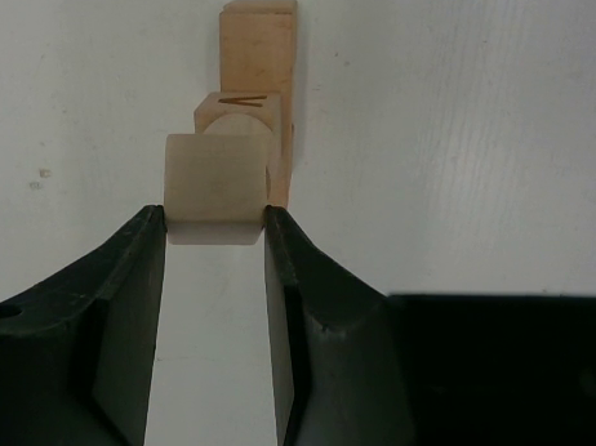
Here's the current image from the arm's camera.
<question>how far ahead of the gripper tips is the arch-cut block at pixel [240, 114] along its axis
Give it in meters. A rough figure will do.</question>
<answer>0.05 meters</answer>
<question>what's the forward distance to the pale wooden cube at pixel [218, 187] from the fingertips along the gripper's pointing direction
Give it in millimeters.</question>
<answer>16 millimeters</answer>
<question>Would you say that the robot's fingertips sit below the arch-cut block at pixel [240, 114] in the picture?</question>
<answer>yes</answer>
